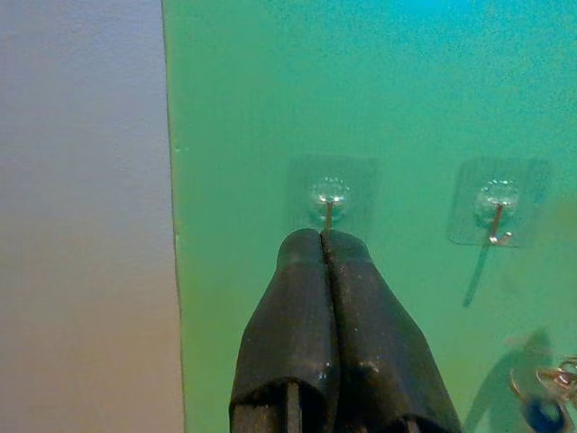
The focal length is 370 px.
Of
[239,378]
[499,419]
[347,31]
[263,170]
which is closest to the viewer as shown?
[239,378]

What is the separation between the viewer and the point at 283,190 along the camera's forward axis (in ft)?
0.76

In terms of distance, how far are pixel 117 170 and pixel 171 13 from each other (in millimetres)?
101

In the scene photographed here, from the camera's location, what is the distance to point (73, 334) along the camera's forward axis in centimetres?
28.2

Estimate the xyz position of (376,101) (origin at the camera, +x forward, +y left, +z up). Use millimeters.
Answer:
(212, -50, 67)

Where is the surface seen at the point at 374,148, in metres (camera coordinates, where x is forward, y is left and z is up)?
(0.220, -0.051, 0.041)

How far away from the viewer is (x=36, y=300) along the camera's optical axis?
10.77 inches

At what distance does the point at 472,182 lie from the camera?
0.22 meters

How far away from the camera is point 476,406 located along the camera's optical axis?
0.901ft

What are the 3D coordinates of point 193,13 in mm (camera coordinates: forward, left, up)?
(201, 54, 113)

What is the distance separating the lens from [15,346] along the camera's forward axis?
289 millimetres

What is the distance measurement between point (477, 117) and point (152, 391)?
31.0 centimetres

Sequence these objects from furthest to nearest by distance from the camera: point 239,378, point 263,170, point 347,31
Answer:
point 263,170 > point 347,31 > point 239,378

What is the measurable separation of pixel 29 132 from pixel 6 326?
0.16 metres

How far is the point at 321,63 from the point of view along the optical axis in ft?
0.68

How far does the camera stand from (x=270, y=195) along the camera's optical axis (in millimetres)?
232

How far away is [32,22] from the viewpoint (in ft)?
0.68

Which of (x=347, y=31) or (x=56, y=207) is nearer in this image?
(x=347, y=31)

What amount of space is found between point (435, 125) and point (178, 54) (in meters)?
0.15

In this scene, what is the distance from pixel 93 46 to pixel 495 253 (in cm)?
27.9

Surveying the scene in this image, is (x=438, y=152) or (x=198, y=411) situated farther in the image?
(x=198, y=411)

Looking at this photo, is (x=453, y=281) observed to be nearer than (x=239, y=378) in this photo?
No

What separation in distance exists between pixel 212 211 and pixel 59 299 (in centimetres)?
14.3
